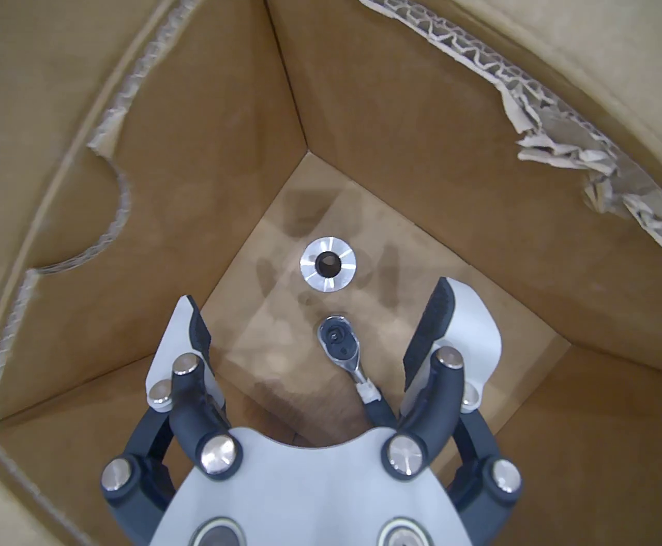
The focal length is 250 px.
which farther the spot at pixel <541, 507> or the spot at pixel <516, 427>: The spot at pixel <516, 427>
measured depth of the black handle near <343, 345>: 20 centimeters
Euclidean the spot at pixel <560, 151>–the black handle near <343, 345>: 17 centimeters
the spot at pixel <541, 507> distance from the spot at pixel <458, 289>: 19 centimeters
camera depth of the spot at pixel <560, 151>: 7 centimeters
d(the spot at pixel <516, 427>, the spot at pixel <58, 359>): 33 centimeters
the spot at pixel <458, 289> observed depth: 9 centimeters
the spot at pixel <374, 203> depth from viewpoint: 22 centimeters
